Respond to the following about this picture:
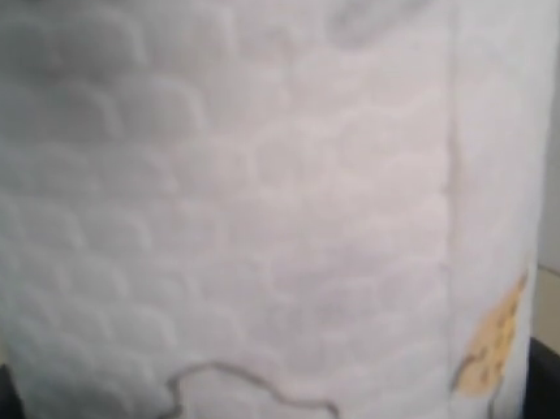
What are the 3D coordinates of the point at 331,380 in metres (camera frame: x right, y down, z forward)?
(0.005, 0.017, 0.065)

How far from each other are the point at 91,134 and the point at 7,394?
0.176 feet

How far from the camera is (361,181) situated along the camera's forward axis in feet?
0.188

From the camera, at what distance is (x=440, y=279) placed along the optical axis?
0.213 feet

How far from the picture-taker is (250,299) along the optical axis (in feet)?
0.199

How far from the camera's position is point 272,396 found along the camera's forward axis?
65 millimetres

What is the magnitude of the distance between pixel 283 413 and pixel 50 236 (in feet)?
0.095

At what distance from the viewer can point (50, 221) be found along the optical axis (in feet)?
0.197

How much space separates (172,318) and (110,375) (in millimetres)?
11

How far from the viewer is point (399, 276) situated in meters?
0.062

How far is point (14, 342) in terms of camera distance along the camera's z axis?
7.3cm

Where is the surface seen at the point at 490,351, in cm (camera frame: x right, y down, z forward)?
(2.4, 1.6, 7.4)

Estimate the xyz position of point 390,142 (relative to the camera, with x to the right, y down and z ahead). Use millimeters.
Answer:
(10, -6, 57)

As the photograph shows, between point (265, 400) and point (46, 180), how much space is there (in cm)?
3.0

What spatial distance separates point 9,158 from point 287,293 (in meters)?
0.028

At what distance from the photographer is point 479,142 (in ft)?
0.200

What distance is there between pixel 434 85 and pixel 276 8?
16mm

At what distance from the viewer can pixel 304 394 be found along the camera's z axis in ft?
0.213
